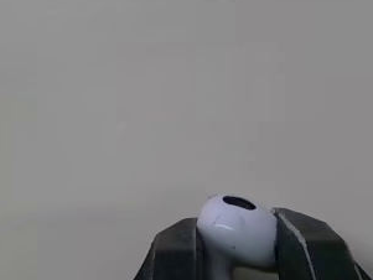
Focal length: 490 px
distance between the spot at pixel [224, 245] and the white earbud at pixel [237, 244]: 0.002 m.
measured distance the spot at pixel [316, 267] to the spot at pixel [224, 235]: 0.022 m.
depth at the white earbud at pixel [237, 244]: 0.089 m.
